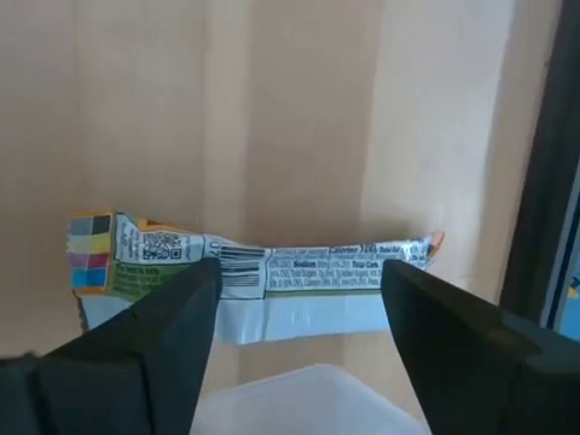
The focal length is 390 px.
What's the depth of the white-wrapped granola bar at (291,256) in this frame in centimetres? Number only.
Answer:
11.9
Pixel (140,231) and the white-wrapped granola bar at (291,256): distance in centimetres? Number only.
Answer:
4.5
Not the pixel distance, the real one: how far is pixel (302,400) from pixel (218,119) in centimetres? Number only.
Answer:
11.0
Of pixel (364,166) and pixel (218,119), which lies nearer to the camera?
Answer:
pixel (218,119)
